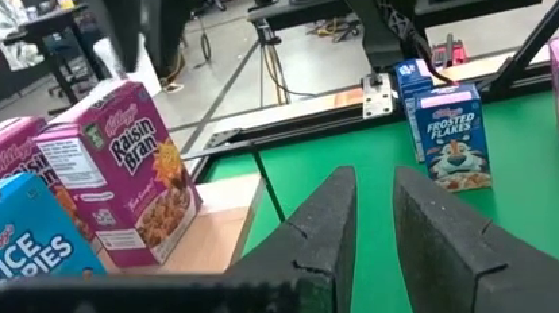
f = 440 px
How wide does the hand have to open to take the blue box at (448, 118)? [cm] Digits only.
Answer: 6.9
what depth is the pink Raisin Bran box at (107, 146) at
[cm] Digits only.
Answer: 29.5
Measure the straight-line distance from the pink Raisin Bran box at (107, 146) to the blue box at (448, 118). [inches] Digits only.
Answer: 13.4
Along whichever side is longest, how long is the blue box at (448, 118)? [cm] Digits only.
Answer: 12.6
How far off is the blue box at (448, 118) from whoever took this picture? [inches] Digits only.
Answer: 19.1
